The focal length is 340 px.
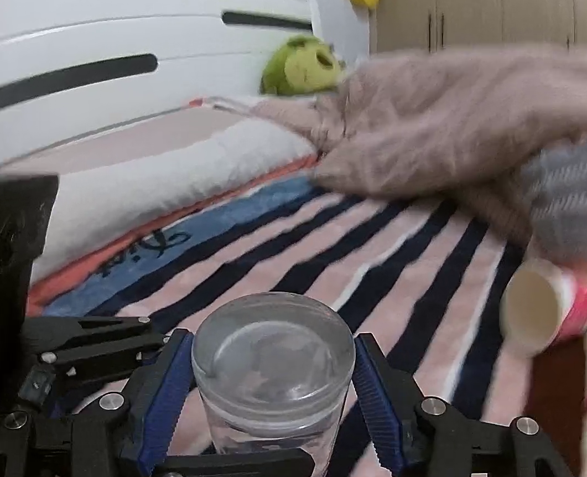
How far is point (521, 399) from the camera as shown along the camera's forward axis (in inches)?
8.29

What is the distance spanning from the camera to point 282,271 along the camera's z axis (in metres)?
0.38

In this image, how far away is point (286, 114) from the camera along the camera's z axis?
78.5 cm

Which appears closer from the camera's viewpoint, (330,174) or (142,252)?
(142,252)

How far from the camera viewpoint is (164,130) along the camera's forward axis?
66.1 cm

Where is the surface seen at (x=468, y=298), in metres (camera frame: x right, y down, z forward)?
(0.193, 0.063, 0.334)

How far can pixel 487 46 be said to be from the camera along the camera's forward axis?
1467 mm

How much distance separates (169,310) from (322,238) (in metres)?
0.22

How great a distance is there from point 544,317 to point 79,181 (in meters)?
0.54

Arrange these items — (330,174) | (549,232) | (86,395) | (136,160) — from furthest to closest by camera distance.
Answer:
(330,174), (136,160), (549,232), (86,395)

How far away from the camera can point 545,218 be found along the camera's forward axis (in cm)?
35.3

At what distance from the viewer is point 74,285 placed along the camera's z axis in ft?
1.09

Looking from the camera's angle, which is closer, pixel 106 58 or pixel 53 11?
pixel 53 11

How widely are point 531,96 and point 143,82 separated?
2.838 ft

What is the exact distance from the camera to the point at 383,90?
694 mm

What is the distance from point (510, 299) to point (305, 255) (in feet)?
0.79

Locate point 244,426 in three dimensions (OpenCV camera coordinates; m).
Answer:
(-0.015, 0.060, 0.096)
